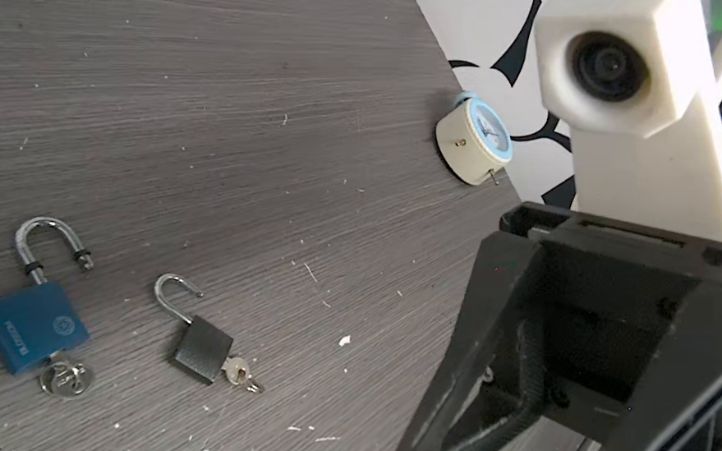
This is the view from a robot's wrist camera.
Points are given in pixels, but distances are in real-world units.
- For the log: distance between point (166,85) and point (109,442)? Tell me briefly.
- About 24.3 cm.
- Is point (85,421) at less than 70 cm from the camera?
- yes
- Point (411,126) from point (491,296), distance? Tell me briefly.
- 48.5 cm or so.
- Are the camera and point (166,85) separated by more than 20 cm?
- yes
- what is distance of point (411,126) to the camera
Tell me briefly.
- About 62.6 cm.
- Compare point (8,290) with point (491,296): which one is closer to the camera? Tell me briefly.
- Point (491,296) sits closer.
